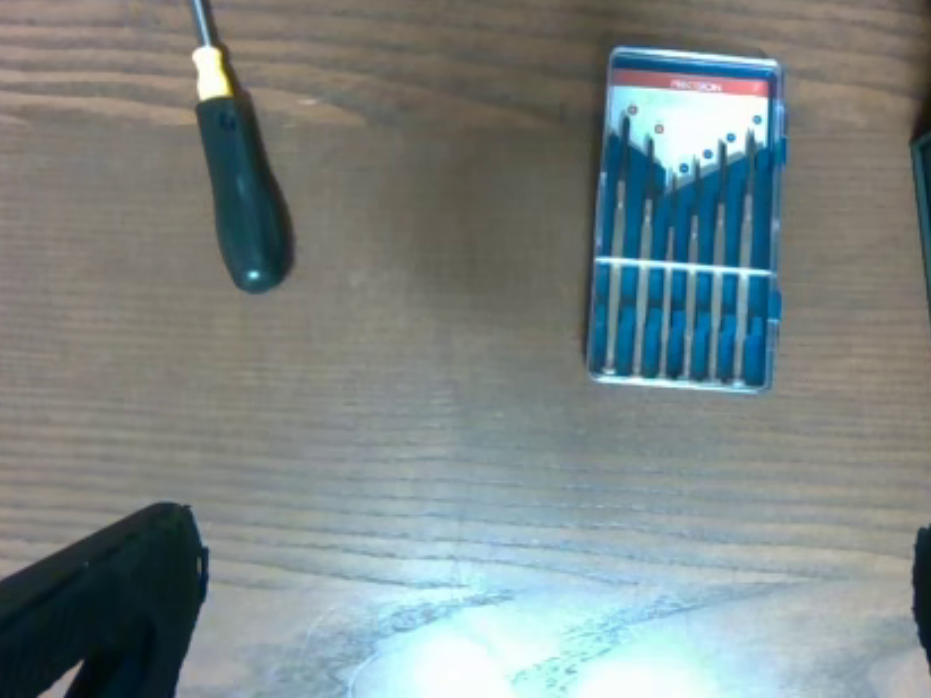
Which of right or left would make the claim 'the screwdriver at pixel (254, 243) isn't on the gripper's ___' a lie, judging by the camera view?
left
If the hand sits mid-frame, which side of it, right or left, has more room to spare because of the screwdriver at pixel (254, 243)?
right
